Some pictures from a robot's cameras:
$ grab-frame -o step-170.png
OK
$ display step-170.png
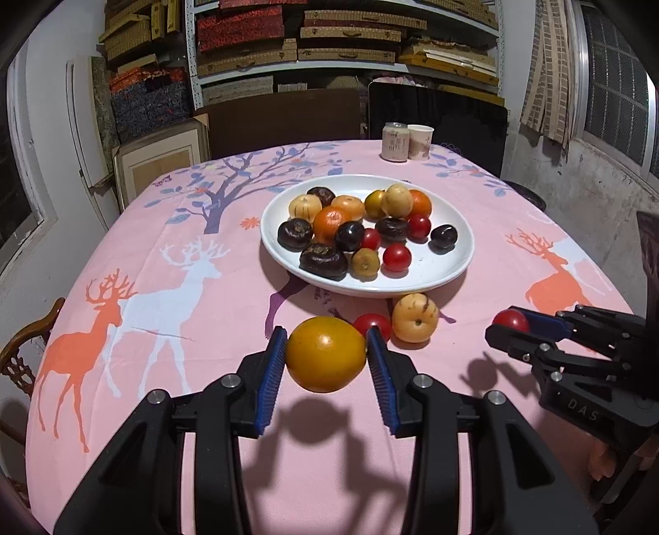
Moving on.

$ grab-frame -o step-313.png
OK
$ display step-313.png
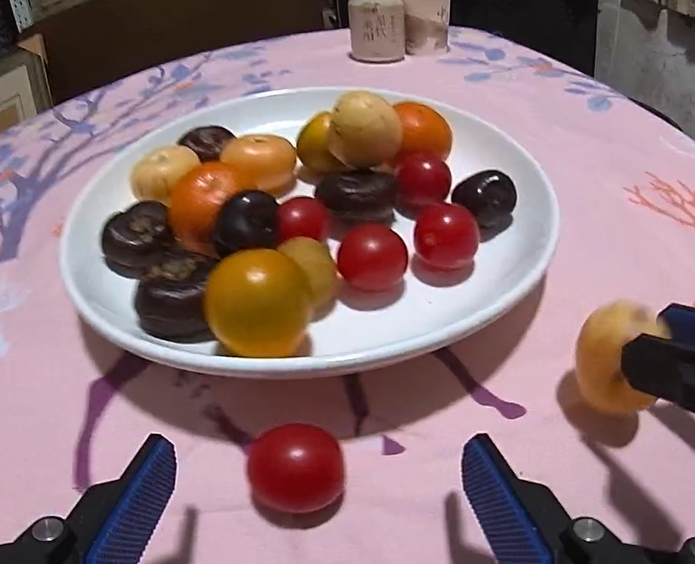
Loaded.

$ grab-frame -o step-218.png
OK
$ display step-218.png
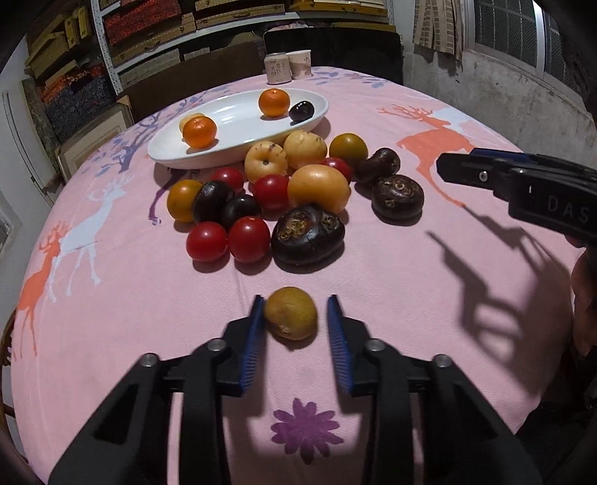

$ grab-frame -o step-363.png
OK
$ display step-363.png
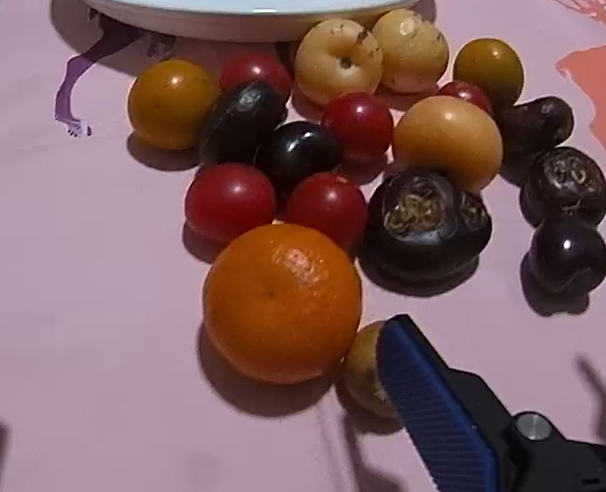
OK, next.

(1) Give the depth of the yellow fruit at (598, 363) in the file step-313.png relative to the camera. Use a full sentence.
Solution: Looking through the camera, the yellow fruit at (598, 363) in the file step-313.png is about 0.130 metres away.
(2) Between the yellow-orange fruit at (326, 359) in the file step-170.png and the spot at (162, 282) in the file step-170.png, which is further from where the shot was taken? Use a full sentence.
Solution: Of the spot at (162, 282) in the file step-170.png and the yellow-orange fruit at (326, 359) in the file step-170.png, the one with the larger depth is the spot at (162, 282) in the file step-170.png.
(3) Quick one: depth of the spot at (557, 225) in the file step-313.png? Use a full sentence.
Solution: The distance from the camera to the spot at (557, 225) in the file step-313.png comes out to 0.178 metres.
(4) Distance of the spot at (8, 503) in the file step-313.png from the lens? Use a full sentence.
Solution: The estimated depth of the spot at (8, 503) in the file step-313.png from the camera is 0.121 metres.
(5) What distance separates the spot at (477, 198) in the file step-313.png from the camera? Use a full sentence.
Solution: The spot at (477, 198) in the file step-313.png lies at roughly 0.203 metres from the camera.
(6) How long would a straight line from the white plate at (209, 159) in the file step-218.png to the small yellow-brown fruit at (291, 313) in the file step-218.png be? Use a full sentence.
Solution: The small yellow-brown fruit at (291, 313) in the file step-218.png lies at a distance from the white plate at (209, 159) in the file step-218.png of about 0.167 metres.
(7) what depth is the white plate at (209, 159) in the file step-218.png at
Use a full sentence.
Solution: The z-distance from the camera to the white plate at (209, 159) in the file step-218.png is 0.197 metres.
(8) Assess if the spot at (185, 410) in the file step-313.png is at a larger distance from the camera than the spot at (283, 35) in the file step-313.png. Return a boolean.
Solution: false
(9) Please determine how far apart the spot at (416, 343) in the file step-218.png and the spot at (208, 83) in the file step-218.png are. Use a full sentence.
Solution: Between the spot at (416, 343) in the file step-218.png and the spot at (208, 83) in the file step-218.png, the distance is 1.466 metres.
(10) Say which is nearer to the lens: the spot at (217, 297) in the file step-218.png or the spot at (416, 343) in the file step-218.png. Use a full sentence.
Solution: From the camera's viewpoint, the closer of the spot at (217, 297) in the file step-218.png and the spot at (416, 343) in the file step-218.png is the spot at (416, 343) in the file step-218.png.
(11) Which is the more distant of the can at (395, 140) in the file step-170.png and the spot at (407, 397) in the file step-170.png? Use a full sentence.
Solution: Comparing the spot at (407, 397) in the file step-170.png and the can at (395, 140) in the file step-170.png, the more distant object is the can at (395, 140) in the file step-170.png.
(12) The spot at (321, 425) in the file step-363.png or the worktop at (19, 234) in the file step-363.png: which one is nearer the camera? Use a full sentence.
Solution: Between the spot at (321, 425) in the file step-363.png and the worktop at (19, 234) in the file step-363.png, the lens is nearest to the spot at (321, 425) in the file step-363.png.
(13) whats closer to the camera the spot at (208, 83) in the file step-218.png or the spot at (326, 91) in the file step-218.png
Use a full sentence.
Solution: Comparing how far the spot at (208, 83) in the file step-218.png and the spot at (326, 91) in the file step-218.png are from the camera, the nearer is the spot at (326, 91) in the file step-218.png.
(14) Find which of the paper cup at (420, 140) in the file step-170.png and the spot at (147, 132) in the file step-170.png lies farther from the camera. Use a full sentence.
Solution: Of the paper cup at (420, 140) in the file step-170.png and the spot at (147, 132) in the file step-170.png, the more remote from the camera is the spot at (147, 132) in the file step-170.png.
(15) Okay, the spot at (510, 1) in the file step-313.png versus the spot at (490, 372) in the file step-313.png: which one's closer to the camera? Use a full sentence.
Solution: Of the spot at (510, 1) in the file step-313.png and the spot at (490, 372) in the file step-313.png, the shallower in depth is the spot at (490, 372) in the file step-313.png.
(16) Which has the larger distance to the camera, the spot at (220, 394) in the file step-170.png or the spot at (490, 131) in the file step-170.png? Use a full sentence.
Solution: Of the spot at (220, 394) in the file step-170.png and the spot at (490, 131) in the file step-170.png, the one sitting further away is the spot at (490, 131) in the file step-170.png.
